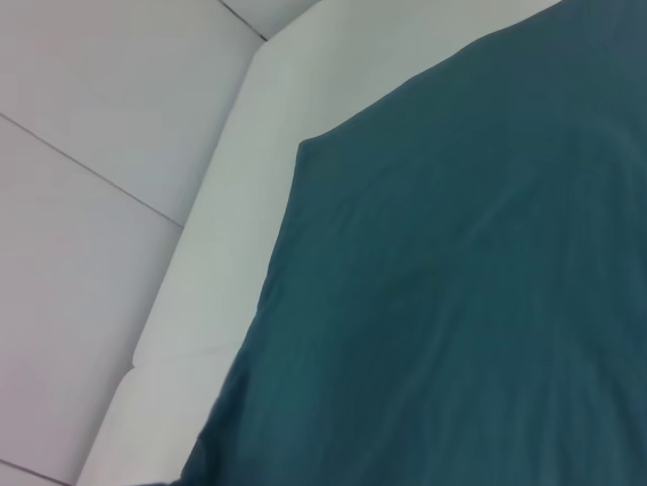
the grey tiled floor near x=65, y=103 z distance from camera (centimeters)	97.0
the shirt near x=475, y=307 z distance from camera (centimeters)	48.2
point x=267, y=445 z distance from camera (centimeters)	58.0
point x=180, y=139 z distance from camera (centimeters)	107.6
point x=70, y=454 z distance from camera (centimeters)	87.5
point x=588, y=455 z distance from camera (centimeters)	36.3
